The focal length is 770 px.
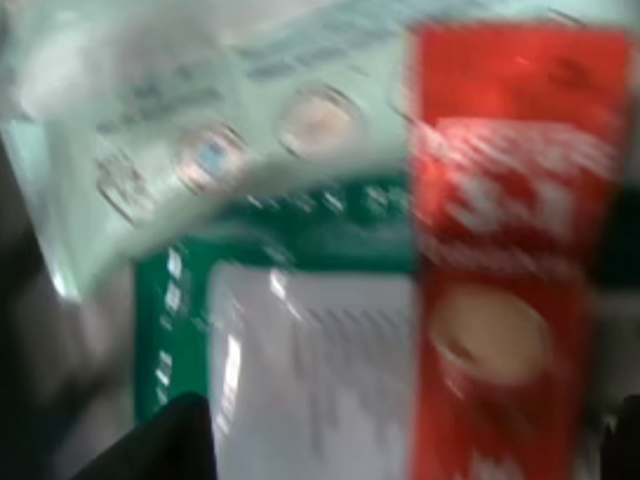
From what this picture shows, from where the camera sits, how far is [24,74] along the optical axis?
0.138 meters

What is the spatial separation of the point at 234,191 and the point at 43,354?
0.071m

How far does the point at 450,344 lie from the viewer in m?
0.130

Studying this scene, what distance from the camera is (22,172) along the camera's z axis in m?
0.149

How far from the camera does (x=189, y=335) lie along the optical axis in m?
0.163

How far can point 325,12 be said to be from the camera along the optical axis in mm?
122

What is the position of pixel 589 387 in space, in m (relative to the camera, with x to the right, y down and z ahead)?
(0.052, 0.028, 0.144)

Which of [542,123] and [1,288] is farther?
[1,288]

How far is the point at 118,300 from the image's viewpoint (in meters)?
0.168

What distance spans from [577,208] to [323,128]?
0.042m

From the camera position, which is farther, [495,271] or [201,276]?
[201,276]

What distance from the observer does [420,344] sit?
0.440 ft

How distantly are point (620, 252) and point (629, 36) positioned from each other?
0.047 metres

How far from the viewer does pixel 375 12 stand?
0.119 metres

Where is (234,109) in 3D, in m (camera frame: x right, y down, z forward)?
(-0.014, -0.022, 0.126)

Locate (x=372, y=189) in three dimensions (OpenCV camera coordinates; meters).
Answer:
(0.010, -0.010, 0.145)

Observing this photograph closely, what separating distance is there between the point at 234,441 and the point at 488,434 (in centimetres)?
5.6

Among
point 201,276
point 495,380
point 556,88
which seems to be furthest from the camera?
point 201,276

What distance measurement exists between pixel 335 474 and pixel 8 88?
9.7cm

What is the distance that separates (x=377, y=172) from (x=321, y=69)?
0.82 inches

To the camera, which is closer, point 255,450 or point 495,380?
point 495,380

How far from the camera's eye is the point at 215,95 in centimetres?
12.7

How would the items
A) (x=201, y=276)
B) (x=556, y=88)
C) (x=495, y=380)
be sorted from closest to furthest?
(x=556, y=88) < (x=495, y=380) < (x=201, y=276)
